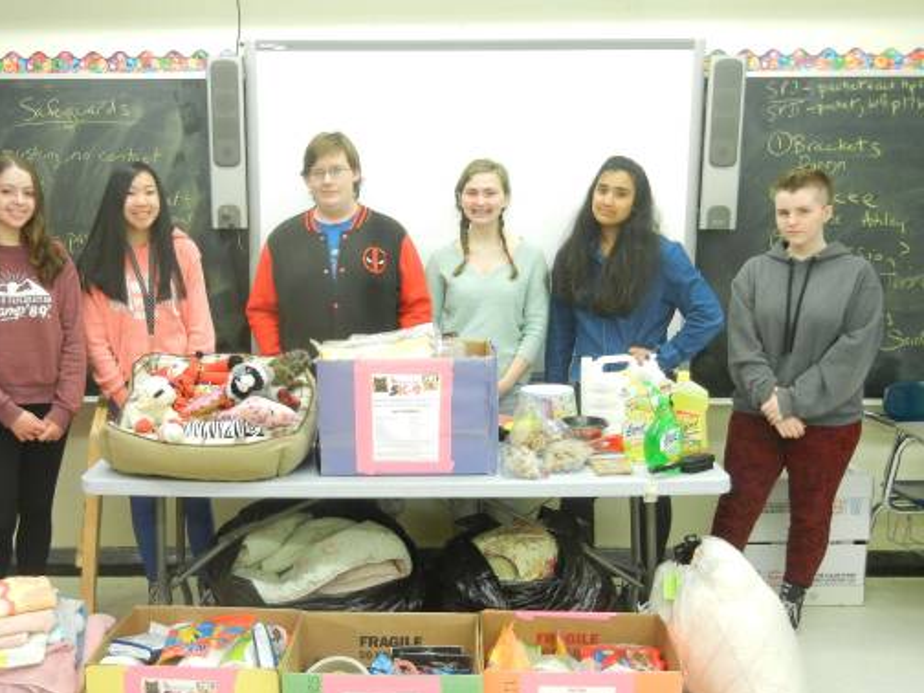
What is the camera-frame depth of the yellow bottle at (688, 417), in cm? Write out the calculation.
Edge pixels: (685, 370), (700, 453)
Physical span across the line of sight ≈ 19.1 cm
Span in pixels = √((700 - 685)² + (453 - 370)²) = 84 px
Focal length ≈ 980 px
Depth = focal length × physical span / span in pixels = 980 × 19.1 / 84 = 222.8 cm
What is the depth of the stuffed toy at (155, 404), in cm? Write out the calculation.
Edge pixels: (151, 375), (151, 438)
Physical span across the line of sight ≈ 14.0 cm
Span in pixels = 438 - 375 = 63 px
Depth = focal length × physical span / span in pixels = 980 × 14.0 / 63 = 217.8 cm
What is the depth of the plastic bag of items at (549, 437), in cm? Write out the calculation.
Edge pixels: (500, 449), (592, 449)
Physical span across the line of sight ≈ 20.7 cm
Span in pixels = 592 - 500 = 92 px
Depth = focal length × physical span / span in pixels = 980 × 20.7 / 92 = 220.5 cm
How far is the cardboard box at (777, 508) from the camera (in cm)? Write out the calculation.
Edge pixels: (756, 522), (871, 522)
Physical span across the line of sight ≈ 36.8 cm
Span in pixels = 871 - 756 = 115 px
Depth = focal length × physical span / span in pixels = 980 × 36.8 / 115 = 313.6 cm
